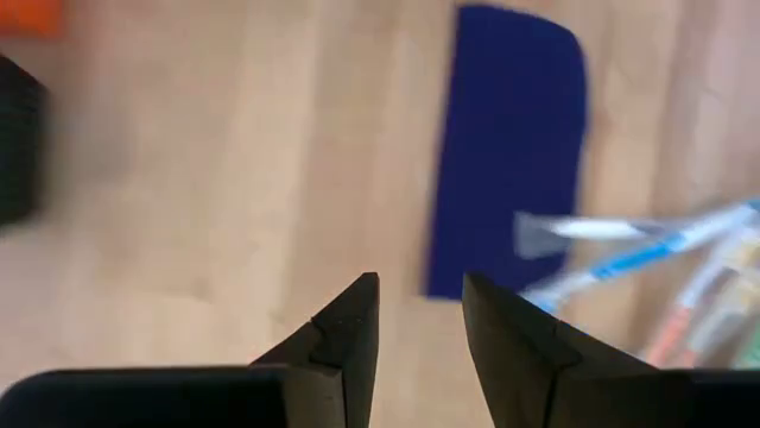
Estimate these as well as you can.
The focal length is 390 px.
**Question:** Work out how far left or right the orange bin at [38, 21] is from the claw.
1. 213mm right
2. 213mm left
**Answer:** 2

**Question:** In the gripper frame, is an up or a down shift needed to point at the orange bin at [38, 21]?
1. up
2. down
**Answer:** 1

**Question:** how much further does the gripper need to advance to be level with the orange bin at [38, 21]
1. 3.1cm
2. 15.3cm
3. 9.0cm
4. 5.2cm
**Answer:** 2

